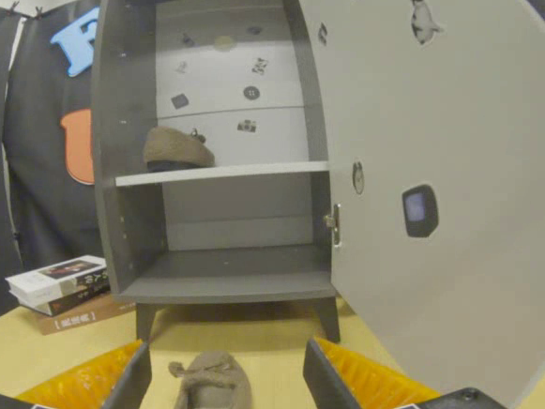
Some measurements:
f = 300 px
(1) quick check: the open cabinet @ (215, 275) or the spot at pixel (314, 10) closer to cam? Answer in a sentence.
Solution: In the depth comparison of the open cabinet @ (215, 275) and the spot at pixel (314, 10), the closer one is the spot at pixel (314, 10).
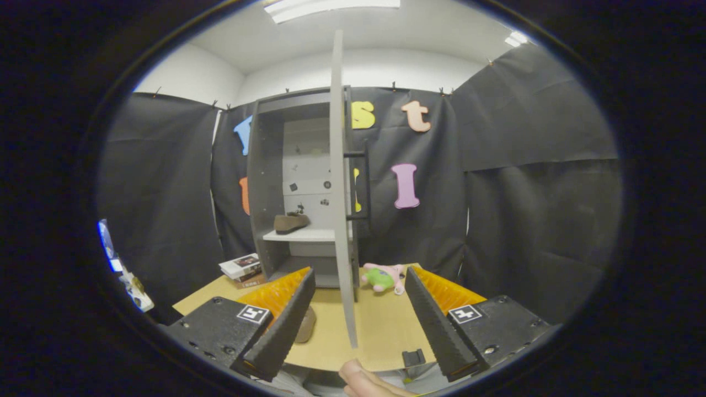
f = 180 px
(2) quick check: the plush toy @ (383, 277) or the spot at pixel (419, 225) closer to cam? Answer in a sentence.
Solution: In the depth comparison of the plush toy @ (383, 277) and the spot at pixel (419, 225), the closer one is the plush toy @ (383, 277).
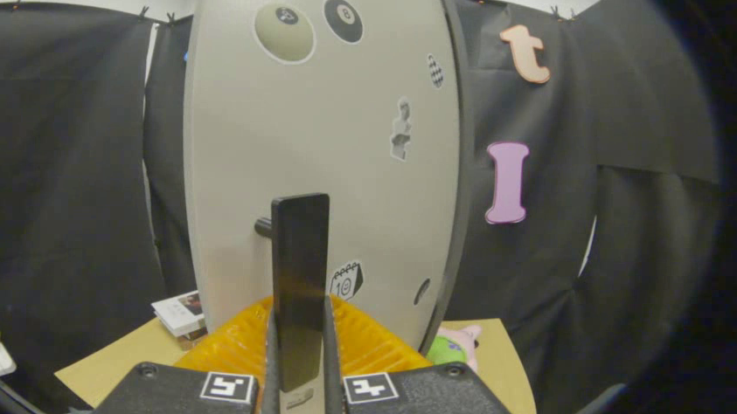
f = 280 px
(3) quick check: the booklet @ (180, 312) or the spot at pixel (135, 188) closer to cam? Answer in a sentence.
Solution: In the depth comparison of the booklet @ (180, 312) and the spot at pixel (135, 188), the closer one is the booklet @ (180, 312).
